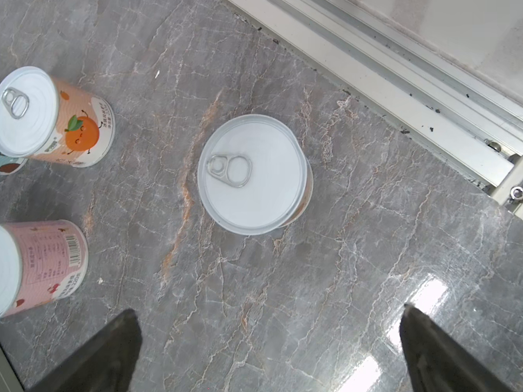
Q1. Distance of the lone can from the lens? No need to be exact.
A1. about 177 mm

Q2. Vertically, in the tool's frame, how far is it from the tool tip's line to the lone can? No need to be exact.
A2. up: 8 mm

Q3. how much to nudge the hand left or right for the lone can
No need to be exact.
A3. left: 9 mm

